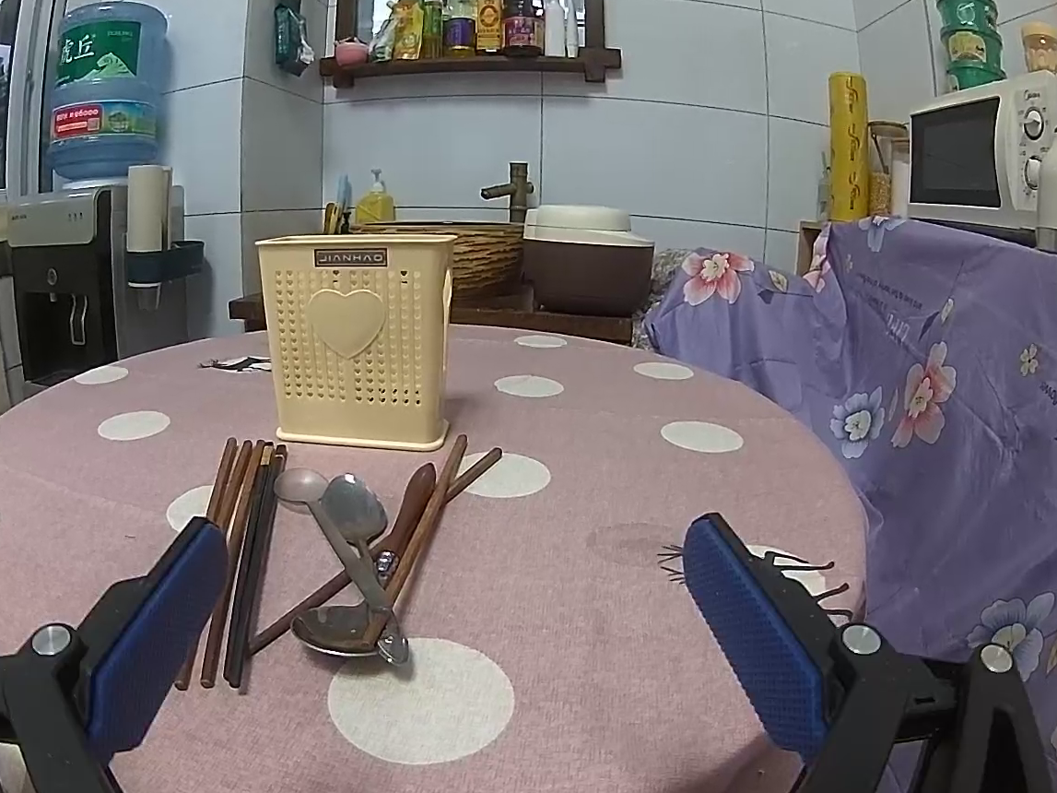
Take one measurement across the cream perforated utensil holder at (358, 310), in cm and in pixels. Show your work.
Physical size ≈ 13.3 cm
Opposite edges: (269, 340), (446, 342)
Apparent size = √((446 − 269)² + (342 − 340)²) = 177 px
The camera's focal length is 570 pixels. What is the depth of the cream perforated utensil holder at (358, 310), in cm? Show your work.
Distance = focal length × physical size / apparent size = 570 × 13.3 / 177 = 42.8 cm
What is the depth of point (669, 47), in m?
1.20
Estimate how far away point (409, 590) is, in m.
0.26
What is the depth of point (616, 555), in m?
0.28
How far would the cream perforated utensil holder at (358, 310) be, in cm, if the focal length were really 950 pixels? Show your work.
Distance = focal length × physical size / apparent size = 950 × 13.3 / 177 = 71.4 cm
